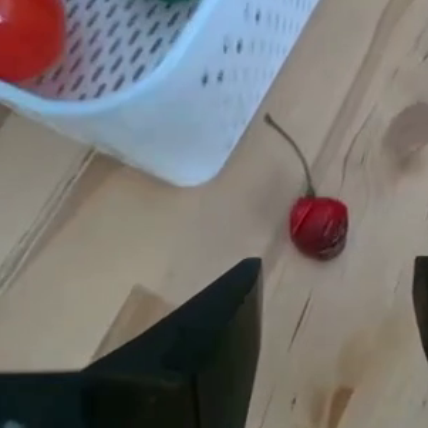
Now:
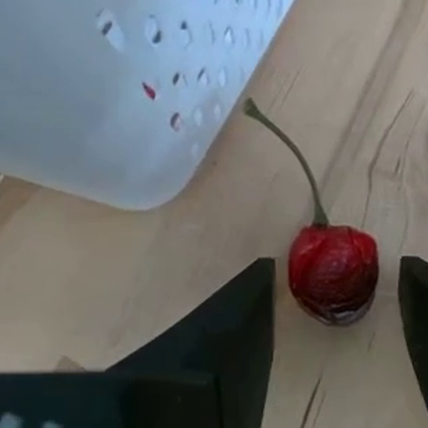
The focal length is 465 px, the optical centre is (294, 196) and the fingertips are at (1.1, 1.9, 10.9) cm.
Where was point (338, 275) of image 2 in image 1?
[322, 228]
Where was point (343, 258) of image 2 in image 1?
[325, 217]
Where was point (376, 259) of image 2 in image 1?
[347, 220]
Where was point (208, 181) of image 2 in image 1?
[234, 167]
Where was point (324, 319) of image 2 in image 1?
[313, 256]
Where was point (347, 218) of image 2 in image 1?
[328, 193]
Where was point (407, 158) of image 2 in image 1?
[369, 154]
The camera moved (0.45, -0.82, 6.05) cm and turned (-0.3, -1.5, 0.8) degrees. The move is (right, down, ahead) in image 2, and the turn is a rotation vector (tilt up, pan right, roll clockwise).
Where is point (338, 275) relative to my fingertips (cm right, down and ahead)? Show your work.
Match in image 1: (322, 228)
Lens distortion: small
Corrected for the turn = (322, 228) rotated by (0.3, 1.5, -0.8) degrees = (335, 225)
Parallax in y = 225 − 275 = -50 px
Pixels from centre = 225 − 196 = 29 px
Depth = (focal length × move down − pixels from centre × move ahead) / parallax = (465 × (-0.82) − 29 × 6.05) / (-50) = (-381.3 − 175.45) / (-50) = -556.75 / (-50) = 11.1 cm
Right of the camera = (x − centre x) × depth / focal length = (338 − 294) × 11.1 / 465 = 1.1 cm
Down from the camera = (y − centre y) × depth / focal length = (275 − 196) × 11.1 / 465 = 1.9 cm
Offset = (right, down, depth) − fingertips = (1.1, 1.9, 11.1) − (1.1, 1.9, 10.9) = (0.0, 0.0, 0.2) cm
Between the fingers? yes
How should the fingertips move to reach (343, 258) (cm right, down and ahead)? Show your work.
Match in image 1: (325, 217)
Lens distortion: small
Corrected for the turn = (325, 217) rotated by (0.3, 1.5, -0.8) degrees = (338, 214)
Parallax in y = 214 − 258 = -44 px
Pixels from centre = 214 − 196 = 18 px
Depth = (focal length × move down − pixels from centre × move ahead) / parallax = (465 × (-0.82) − 18 × 6.05) / (-44) = (-381.3 − 108.9) / (-44) = -490.2 / (-44) = 11.1 cm
Right of the camera = (x − centre x) × depth / focal length = (343 − 294) × 11.1 / 465 = 1.2 cm
Down from the camera = (y − centre y) × depth / focal length = (258 − 196) × 11.1 / 465 = 1.5 cm
Offset = (right, down, depth) − fingertips = (1.2, 1.5, 11.1) − (1.1, 1.9, 10.9) = (0.1, -0.4, 0.2) cm
Between the fingers? yes
